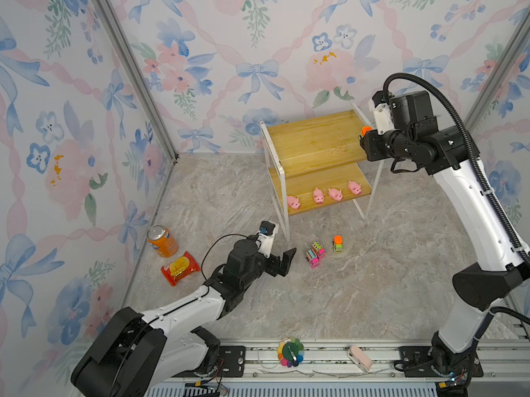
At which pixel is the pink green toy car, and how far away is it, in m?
(317, 248), 0.926 m
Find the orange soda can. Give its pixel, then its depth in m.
(160, 237), 0.862 m
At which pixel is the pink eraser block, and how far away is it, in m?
(355, 353), 0.741 m
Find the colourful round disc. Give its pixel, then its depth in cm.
(290, 353), 76.0 cm
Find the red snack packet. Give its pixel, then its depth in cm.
(184, 265), 90.2 cm
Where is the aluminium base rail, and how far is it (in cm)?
(326, 373), 74.1 cm
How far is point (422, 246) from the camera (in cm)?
97.0
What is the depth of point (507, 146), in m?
0.933
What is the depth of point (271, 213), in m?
1.045
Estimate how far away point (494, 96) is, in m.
0.995
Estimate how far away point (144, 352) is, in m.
0.423
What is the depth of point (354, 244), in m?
0.972
